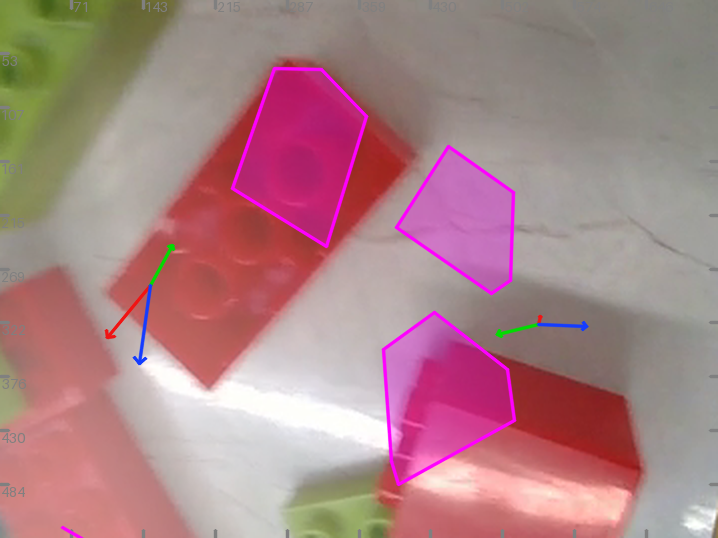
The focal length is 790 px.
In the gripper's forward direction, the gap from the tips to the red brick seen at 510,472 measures 1.5 in.
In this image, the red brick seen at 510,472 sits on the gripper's right.
